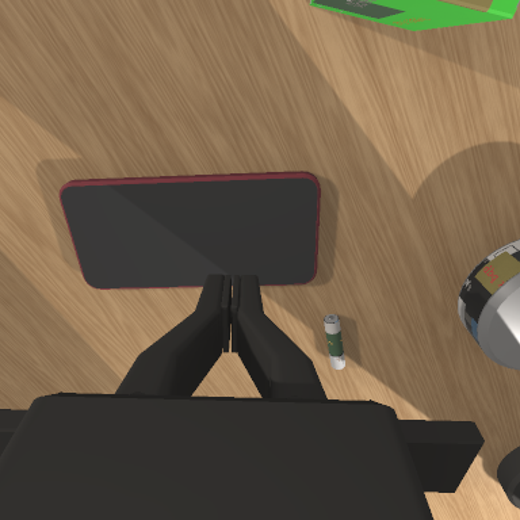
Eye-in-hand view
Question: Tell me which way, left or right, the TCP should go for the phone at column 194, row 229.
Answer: Left.

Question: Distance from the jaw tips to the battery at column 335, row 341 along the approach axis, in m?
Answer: 0.076 metres.

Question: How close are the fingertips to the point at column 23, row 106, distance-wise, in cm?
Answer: 16.2 centimetres.

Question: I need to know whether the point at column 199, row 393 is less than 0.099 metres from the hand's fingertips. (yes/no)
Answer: No.

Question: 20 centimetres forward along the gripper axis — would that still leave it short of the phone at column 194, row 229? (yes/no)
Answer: No.

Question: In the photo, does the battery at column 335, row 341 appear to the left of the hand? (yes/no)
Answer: No.

